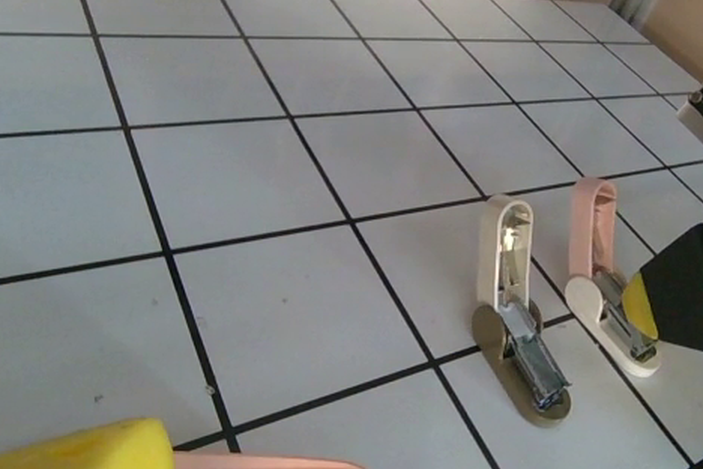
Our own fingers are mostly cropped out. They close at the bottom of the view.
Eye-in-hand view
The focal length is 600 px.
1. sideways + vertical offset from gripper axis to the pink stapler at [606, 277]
Right: 9.2 centimetres / down: 10.0 centimetres
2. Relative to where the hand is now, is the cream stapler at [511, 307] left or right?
Right
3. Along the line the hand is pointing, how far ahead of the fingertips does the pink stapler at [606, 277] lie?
Roughly 22.4 centimetres
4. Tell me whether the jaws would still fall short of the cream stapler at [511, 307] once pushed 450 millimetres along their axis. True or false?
False
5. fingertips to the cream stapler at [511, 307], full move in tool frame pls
Right: 3.3 centimetres / down: 9.3 centimetres / forward: 18.2 centimetres
